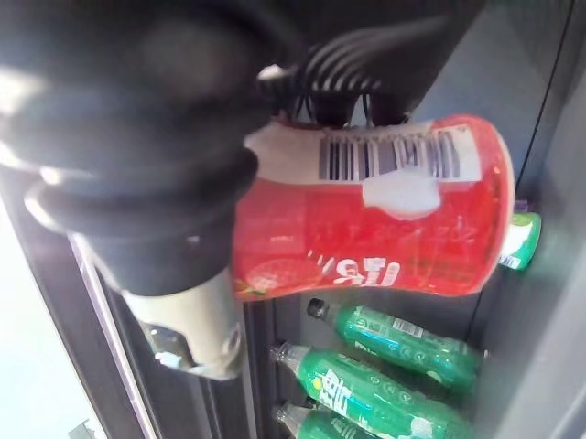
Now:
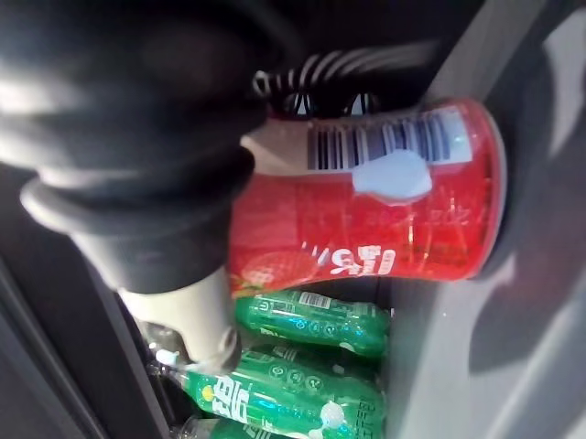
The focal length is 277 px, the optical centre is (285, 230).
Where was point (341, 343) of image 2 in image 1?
[429, 371]
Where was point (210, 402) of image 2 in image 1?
[317, 391]
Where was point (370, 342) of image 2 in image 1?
[458, 377]
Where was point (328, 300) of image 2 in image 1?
[420, 330]
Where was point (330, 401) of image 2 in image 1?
[420, 417]
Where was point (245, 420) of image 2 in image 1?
[345, 413]
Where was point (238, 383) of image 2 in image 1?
[342, 382]
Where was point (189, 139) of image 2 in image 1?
on the gripper
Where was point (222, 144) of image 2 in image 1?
on the gripper
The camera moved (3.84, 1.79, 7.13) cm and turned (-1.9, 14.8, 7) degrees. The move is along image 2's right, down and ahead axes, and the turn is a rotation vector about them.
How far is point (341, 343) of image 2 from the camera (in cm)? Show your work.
In image 1: (429, 371)
Lens distortion: small
With the camera's turn undone = (429, 371) rotated by (1.9, -14.8, -7) degrees = (359, 334)
Disparity in x = 359 - 341 = 18 px
Pixels from centre = 359 - 285 = 74 px
Depth = (focal length * move right - pixels from centre * move ahead) / disparity = (277 * 3.84 - 74 * 7.13) / 18 = (1063.68 - 527.62) / 18 = 536.06 / 18 = 29.8 cm
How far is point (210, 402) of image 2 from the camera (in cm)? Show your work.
In image 1: (317, 391)
Lens distortion: small
With the camera's turn undone = (317, 391) rotated by (1.9, -14.8, -7) degrees = (264, 378)
Disparity in x = 264 - 210 = 54 px
Pixels from centre = 264 - 285 = -21 px
Depth = (focal length * move right - pixels from centre * move ahead) / disparity = (277 * 3.84 - (-21) * 7.13) / 54 = (1063.68 - (-149.73)) / 54 = 1213.41 / 54 = 22.5 cm
